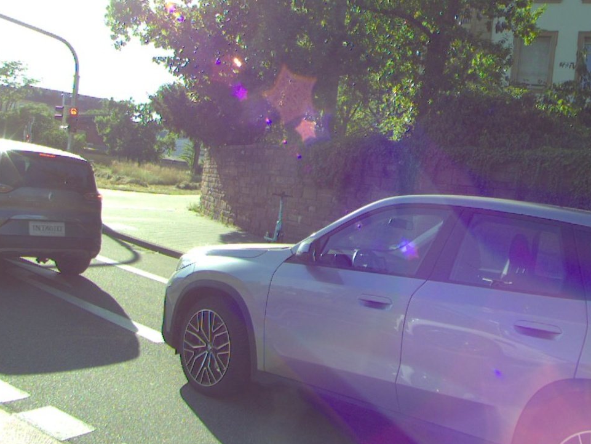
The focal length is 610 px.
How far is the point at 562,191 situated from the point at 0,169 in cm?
819

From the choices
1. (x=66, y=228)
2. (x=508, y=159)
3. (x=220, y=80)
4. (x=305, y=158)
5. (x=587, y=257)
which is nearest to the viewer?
(x=587, y=257)

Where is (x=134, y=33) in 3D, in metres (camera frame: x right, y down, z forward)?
(-4.13, -4.70, 15.79)

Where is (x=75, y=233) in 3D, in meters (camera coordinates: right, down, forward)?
(-2.72, 0.13, 7.71)

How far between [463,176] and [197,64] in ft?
33.1

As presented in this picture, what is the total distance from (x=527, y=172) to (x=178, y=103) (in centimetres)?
1274

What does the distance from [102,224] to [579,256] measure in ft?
21.0

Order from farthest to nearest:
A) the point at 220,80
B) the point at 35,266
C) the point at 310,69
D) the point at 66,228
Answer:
the point at 220,80
the point at 310,69
the point at 35,266
the point at 66,228

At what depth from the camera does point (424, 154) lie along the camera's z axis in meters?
11.7

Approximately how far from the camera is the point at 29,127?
72615mm

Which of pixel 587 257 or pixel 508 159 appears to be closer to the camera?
pixel 587 257

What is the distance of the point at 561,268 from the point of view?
301 centimetres

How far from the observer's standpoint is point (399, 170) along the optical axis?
1202cm

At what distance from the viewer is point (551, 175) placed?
985 cm

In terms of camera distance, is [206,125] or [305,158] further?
[206,125]

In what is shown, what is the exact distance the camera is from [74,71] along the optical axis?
20.4m

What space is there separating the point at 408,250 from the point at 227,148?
14.7 meters

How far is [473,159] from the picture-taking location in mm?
10934

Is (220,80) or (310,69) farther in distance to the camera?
(220,80)

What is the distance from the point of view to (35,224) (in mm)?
7380

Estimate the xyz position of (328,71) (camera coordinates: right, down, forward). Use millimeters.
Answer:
(835, -3621, 15000)

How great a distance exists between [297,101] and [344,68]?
2.17 meters

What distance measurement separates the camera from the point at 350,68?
14.5 meters
